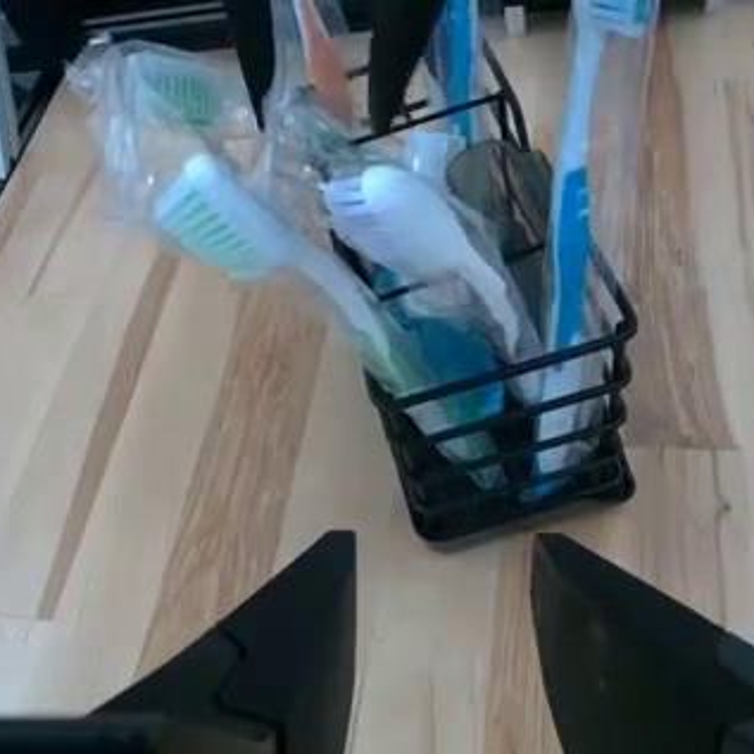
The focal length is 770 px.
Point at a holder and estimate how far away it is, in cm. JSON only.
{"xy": [457, 510], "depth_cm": 27.8}
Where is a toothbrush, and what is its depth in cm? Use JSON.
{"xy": [569, 217], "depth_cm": 20.5}
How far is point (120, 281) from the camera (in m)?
0.41
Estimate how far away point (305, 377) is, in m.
0.35
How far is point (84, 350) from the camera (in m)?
0.39
